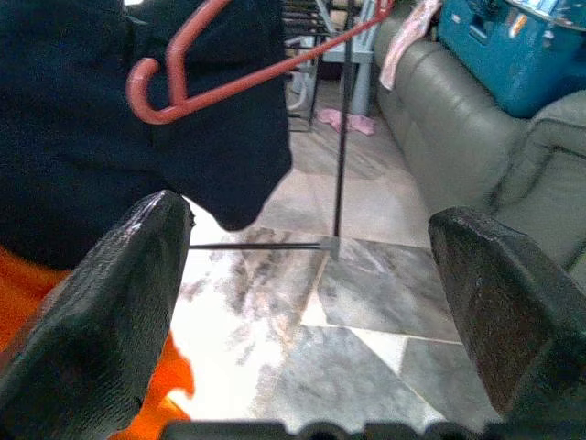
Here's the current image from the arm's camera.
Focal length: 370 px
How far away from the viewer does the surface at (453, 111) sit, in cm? Close to 94 cm.
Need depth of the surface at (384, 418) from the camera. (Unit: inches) 30 in.
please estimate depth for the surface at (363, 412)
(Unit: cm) That's 76 cm.
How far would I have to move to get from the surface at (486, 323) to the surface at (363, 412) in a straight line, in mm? Close to 788 mm.
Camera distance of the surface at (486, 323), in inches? Around 3 in.
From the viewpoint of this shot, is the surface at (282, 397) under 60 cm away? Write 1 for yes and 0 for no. 0
